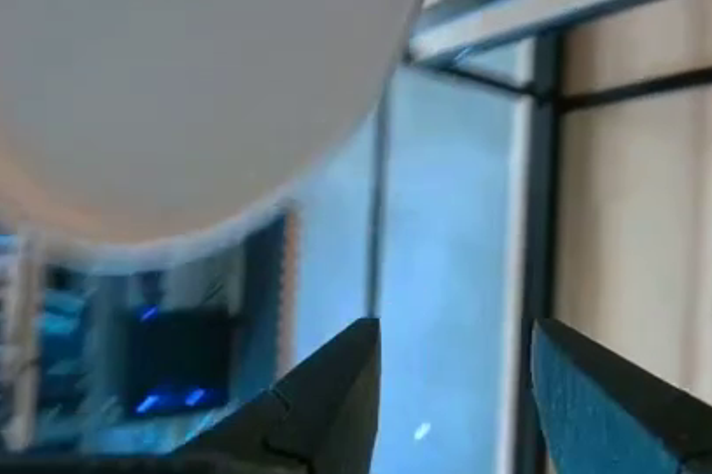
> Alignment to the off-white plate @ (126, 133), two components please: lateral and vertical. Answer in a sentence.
To point right at the off-white plate, I need to shift 0.107 meters left and 0.026 meters up.
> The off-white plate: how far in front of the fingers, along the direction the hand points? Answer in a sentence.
Moving straight along its axis, the tool tip reaches the level of the off-white plate after 0.094 meters.
